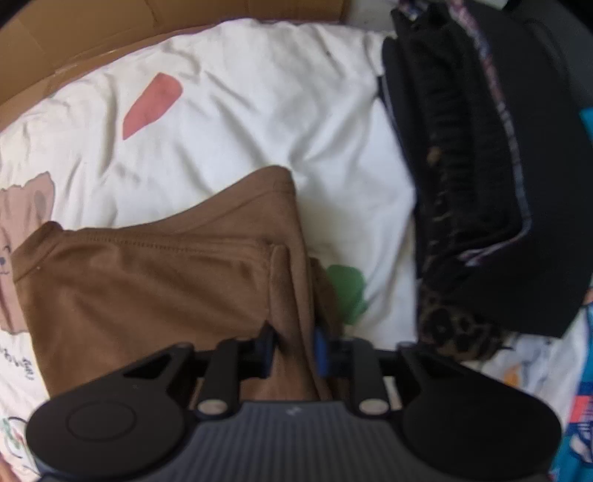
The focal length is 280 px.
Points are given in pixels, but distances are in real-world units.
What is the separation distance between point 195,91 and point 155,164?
78 mm

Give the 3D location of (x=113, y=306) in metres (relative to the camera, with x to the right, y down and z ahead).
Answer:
(-0.126, 0.032, 0.160)

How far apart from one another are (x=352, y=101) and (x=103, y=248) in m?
0.234

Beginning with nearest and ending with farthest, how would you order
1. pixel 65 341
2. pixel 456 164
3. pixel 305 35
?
1. pixel 456 164
2. pixel 65 341
3. pixel 305 35

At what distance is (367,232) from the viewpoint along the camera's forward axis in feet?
0.624

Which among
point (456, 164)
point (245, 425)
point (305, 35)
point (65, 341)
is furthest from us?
point (305, 35)

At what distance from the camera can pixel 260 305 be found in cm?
15.7

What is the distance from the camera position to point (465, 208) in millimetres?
126

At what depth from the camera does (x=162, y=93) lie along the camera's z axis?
0.669 ft

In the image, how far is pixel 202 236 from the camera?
169mm

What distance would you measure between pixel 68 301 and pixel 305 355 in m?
0.182

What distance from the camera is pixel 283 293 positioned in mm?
144

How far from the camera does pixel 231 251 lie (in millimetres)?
160

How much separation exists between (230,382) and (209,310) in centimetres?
9.8

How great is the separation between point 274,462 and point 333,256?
0.158 m

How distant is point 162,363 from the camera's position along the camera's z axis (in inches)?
3.28

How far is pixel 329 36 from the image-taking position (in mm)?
206

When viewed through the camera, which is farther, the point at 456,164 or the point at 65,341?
the point at 65,341

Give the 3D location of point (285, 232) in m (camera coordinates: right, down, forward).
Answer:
(-0.004, -0.016, 0.156)

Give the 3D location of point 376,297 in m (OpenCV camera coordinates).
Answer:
(0.058, 0.026, 0.182)

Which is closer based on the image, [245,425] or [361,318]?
[245,425]

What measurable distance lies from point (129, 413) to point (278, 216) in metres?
0.129

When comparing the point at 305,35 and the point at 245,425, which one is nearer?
the point at 245,425
